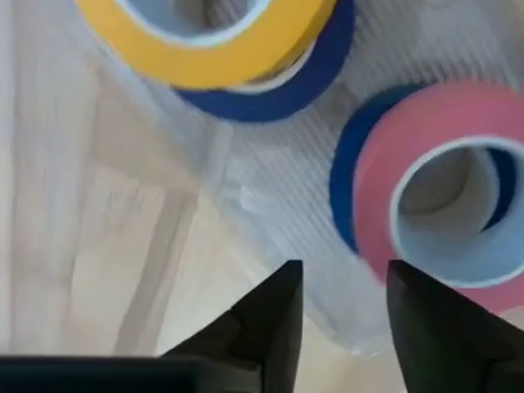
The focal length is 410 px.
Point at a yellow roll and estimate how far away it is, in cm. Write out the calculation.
Position in the image: (144, 19)
Edge pixels: (96, 32), (319, 32)
Span in pixels = 319 - 96 = 223 px
True span ≈ 5.2 cm
Distance = focal length × true span / span in pixels = 410 × 5.2 / 223 = 9.6 cm
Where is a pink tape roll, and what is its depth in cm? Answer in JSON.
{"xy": [505, 263], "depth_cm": 11.8}
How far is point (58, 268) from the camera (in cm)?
19.3
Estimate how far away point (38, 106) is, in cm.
16.0
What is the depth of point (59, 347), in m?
0.215
